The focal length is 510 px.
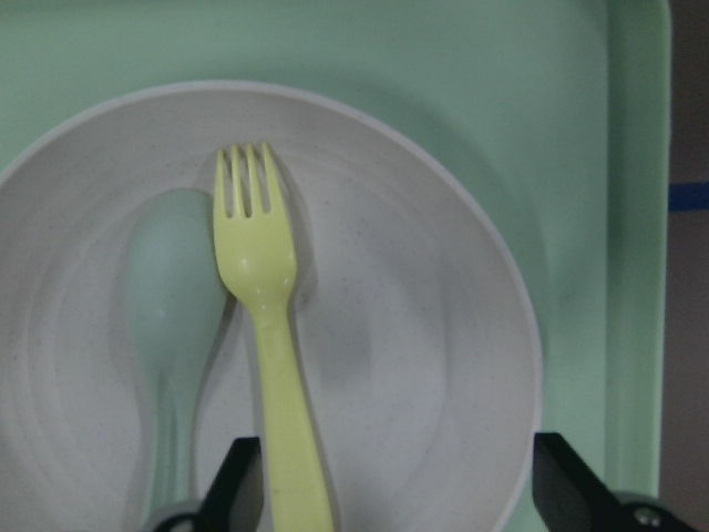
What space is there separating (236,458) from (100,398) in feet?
0.292

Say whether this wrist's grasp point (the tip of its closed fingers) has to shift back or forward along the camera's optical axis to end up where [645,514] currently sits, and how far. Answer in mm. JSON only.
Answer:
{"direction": "back", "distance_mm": 58}

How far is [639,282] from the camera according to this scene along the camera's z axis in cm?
18.8

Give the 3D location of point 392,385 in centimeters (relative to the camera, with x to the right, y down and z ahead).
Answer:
(1.4, 4.4, 19.5)

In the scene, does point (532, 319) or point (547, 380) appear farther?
point (547, 380)

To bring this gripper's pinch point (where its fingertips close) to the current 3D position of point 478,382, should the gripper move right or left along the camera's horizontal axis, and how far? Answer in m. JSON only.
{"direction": "right", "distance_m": 0.034}

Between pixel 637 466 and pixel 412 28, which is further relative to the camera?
pixel 637 466

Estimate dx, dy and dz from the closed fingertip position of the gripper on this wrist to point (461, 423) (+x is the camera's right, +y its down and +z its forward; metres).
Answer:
(0.028, 0.002, 0.036)

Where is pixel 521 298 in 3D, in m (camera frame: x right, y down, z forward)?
(0.053, 0.010, 0.166)

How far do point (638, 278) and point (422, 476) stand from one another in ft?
0.362

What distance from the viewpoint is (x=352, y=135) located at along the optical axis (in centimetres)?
16.3

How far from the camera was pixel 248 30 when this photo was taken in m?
0.177

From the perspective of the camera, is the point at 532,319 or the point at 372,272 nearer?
the point at 532,319

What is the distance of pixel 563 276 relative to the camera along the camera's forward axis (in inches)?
7.48

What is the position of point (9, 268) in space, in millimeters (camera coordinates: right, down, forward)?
(-118, 0, 174)

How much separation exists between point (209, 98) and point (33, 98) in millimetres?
72

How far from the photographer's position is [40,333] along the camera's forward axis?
0.615 feet

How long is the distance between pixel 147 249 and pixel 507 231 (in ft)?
0.413

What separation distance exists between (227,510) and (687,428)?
0.603 feet

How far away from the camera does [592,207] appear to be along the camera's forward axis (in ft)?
0.611

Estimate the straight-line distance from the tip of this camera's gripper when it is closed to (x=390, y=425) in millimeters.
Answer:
37

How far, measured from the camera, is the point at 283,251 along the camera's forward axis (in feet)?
0.570

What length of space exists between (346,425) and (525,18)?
16.0cm

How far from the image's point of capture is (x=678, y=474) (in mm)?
206

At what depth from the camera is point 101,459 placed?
0.199 m
